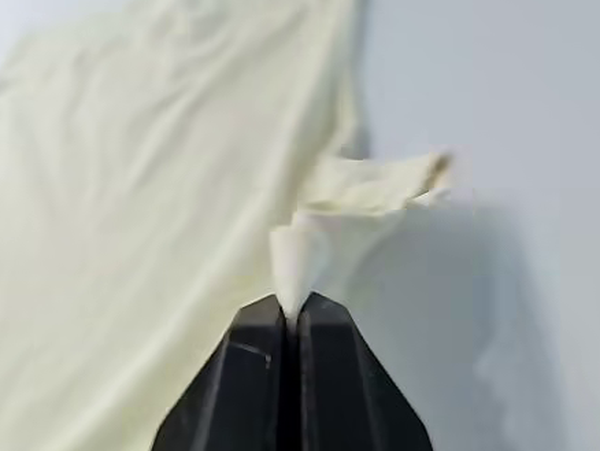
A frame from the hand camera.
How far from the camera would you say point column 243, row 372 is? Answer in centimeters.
roughly 6.4 centimeters

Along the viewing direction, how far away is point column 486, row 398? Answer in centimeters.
roughly 12.2 centimeters

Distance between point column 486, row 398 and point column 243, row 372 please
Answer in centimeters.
roughly 9.2 centimeters

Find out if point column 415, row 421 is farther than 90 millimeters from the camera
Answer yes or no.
no

